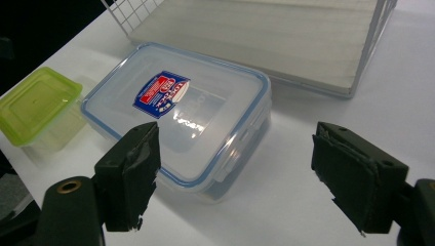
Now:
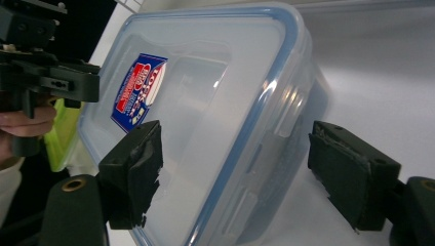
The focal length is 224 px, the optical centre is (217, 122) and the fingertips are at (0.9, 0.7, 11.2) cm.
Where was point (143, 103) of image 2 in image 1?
[169, 100]
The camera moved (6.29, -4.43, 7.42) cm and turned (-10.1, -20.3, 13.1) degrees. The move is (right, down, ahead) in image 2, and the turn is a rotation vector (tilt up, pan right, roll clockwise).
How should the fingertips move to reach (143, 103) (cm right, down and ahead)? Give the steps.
Match in image 1: (169, 100)
Lens distortion: small
Corrected for the turn = (169, 100) rotated by (10.1, 20.3, -13.1) degrees = (240, 62)
Disparity in x = 240 - 143 = 97 px
Pixels from centre = 240 - 217 = 23 px
Depth = (focal length · move right - pixels from centre · move ahead) / disparity = (224 · 6.29 - 23 · 7.42) / 97 = (1408.96 - 170.66) / 97 = 1238.3 / 97 = 12.8 cm
Right of the camera = (x - centre x) · depth / focal length = (143 - 217) · 12.8 / 224 = -4.2 cm
Down from the camera = (y - centre y) · depth / focal length = (103 - 122) · 12.8 / 224 = -1.1 cm
Offset = (right, down, depth) - fingertips = (-4.2, -1.1, 12.8) - (0.9, 0.7, 11.2) = (-5.1, -1.8, 1.6) cm
If I closed now, would that point be between the fingertips? no
